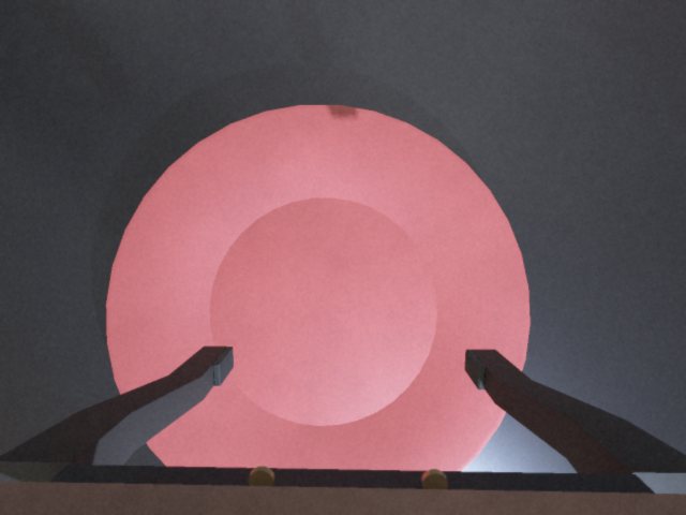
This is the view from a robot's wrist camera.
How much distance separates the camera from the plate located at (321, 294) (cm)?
Looks like 23.1 cm.
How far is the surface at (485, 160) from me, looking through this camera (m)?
Roughly 0.244 m from the viewpoint.
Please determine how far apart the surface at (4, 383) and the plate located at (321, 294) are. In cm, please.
That's roughly 20.4 cm.
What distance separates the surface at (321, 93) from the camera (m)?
Somewhere near 0.237 m.
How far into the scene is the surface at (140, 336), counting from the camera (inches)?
Approximately 8.3 in.
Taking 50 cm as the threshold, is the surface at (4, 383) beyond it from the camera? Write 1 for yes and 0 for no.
0
